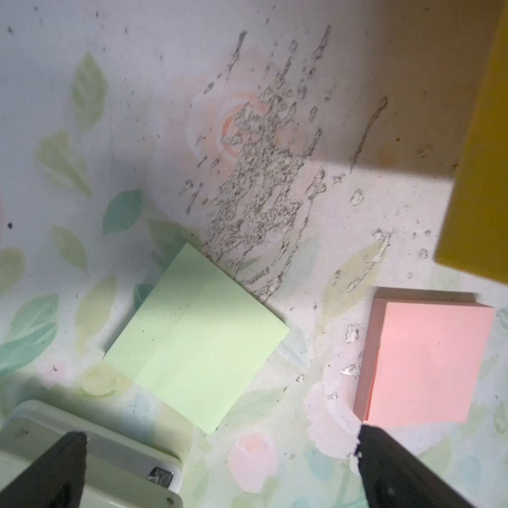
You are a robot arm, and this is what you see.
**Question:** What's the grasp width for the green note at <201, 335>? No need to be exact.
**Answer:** 8 centimetres.

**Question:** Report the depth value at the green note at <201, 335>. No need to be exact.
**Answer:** 16 centimetres.

